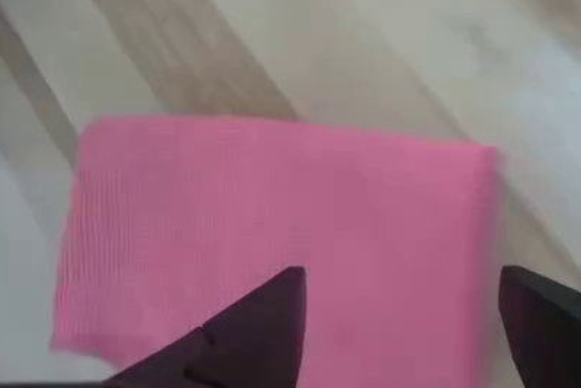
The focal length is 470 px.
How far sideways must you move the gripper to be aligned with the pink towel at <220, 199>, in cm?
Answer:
Estimate: 6.1 cm to the left.
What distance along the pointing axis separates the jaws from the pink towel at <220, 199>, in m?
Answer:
Estimated 0.063 m.
